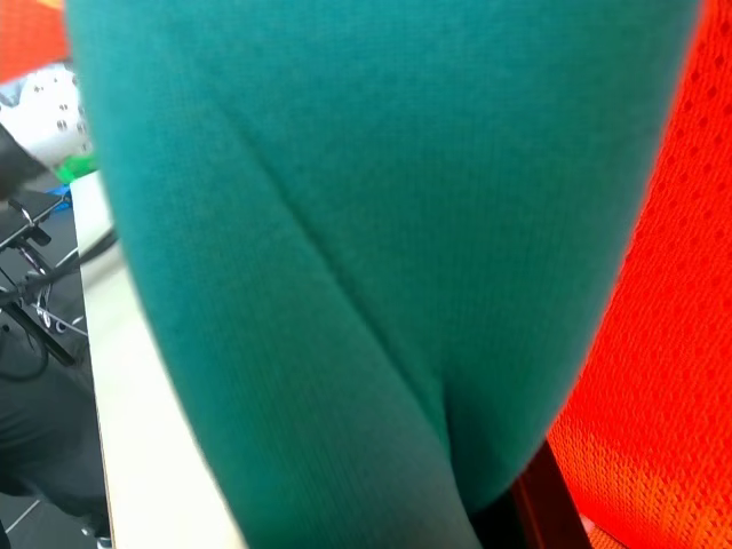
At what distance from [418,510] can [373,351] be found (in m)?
0.020

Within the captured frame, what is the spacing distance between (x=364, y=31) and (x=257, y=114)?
0.54 inches

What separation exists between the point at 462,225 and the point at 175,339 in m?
0.034

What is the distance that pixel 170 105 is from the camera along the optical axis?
4.6cm

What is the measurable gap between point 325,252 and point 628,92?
37mm

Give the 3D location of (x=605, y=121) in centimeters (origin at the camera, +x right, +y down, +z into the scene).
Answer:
(2.6, -1.6, 4.8)

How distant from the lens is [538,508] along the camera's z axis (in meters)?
0.060

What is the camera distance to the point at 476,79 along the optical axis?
1.82 inches

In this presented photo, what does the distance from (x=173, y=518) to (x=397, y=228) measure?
0.694ft

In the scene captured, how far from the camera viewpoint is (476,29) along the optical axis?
1.78 inches

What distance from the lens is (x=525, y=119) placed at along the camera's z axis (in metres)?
0.047

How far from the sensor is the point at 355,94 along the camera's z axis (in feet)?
0.152

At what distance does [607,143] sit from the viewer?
0.049m

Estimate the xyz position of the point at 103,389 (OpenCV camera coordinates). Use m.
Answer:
(-0.154, 0.069, 0.268)

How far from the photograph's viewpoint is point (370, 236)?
50 mm

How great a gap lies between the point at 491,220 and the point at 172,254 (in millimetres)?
35

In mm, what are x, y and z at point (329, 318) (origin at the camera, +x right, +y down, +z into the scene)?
(-3, 5, 48)

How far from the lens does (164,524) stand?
7.95 inches
